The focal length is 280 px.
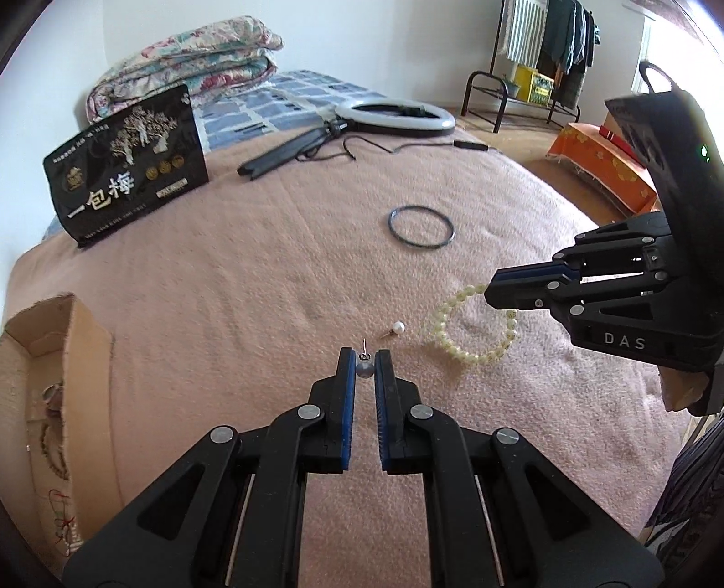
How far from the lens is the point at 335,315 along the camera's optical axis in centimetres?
21.1

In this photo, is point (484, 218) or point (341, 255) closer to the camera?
point (341, 255)

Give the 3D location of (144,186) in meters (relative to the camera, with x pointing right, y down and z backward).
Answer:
(-0.283, -0.137, -0.265)

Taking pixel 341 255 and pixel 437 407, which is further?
pixel 341 255

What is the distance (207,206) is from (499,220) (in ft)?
1.156

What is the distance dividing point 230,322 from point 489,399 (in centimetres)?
20.0

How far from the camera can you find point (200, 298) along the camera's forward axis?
0.700ft

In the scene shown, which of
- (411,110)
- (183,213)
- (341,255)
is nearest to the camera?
(341,255)

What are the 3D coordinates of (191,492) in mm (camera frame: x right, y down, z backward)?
(-45, 53, -50)

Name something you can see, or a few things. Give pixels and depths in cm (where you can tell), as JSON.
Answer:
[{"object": "dark bangle", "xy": [421, 225]}, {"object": "white pearl earring", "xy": [397, 327], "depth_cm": 20.0}, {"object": "bead bracelet", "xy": [471, 324]}, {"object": "cardboard box", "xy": [84, 362]}, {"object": "grey pearl earring", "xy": [364, 368], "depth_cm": 12.1}]

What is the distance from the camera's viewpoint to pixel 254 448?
0.226 ft

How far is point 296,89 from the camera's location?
75.0 centimetres

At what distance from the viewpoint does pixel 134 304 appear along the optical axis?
0.203 meters

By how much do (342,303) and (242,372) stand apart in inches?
3.63

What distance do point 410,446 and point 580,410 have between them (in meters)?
0.194

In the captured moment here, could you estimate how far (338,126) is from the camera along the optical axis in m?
0.413

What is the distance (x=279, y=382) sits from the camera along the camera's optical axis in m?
0.176

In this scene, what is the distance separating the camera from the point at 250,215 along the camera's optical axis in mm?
282
